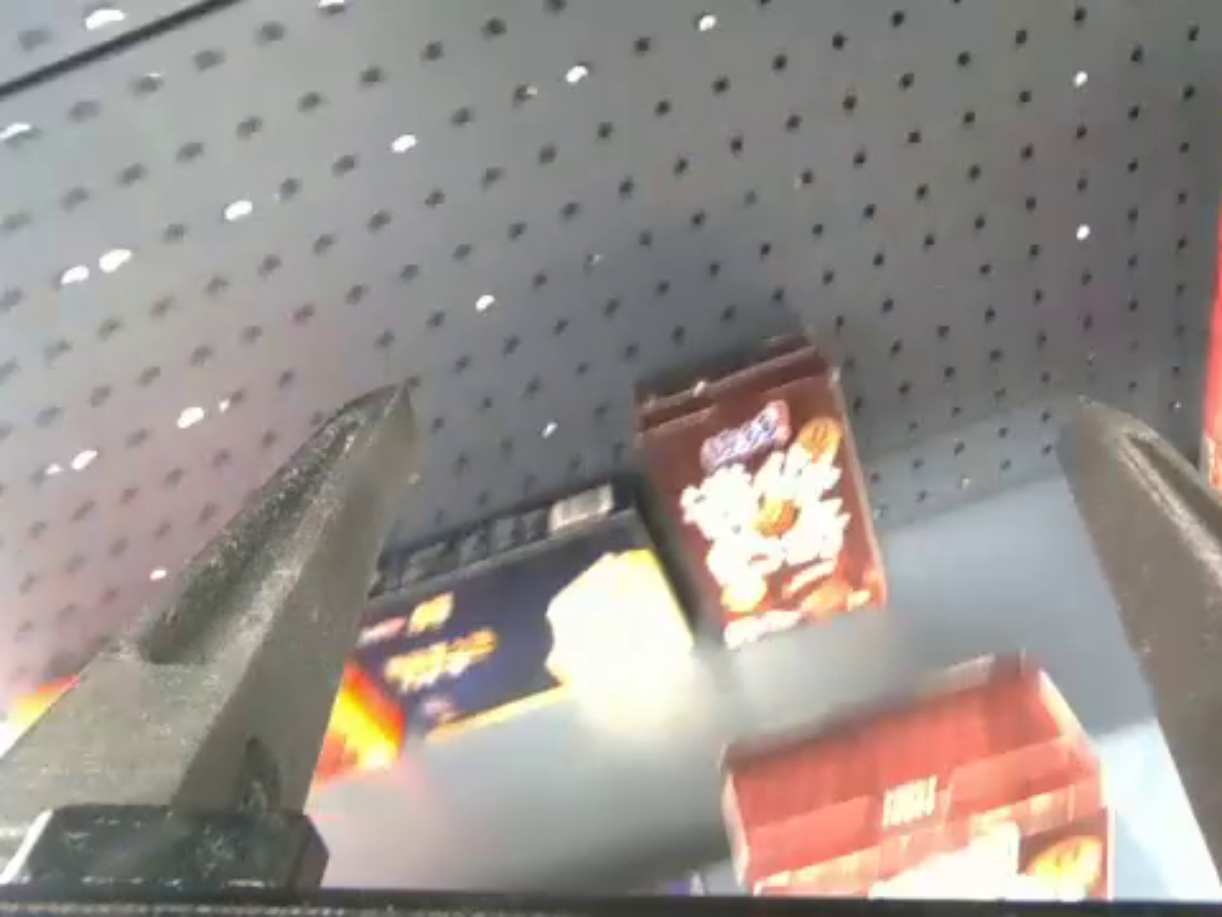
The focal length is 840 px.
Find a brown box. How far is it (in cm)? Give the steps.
Pixel: (747, 431)
Opposite edges: (671, 516), (857, 463)
Size in the image = √((857 − 671)² + (516 − 463)²) = 193 px
Real size ≈ 9.1 cm
Depth = focal length × real size / size in the image = 840 × 9.1 / 193 = 39.6 cm
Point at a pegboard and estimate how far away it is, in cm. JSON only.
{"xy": [225, 212], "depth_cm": 33.1}
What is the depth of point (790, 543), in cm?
41.7
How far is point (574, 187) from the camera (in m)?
0.348
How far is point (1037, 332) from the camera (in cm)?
42.4
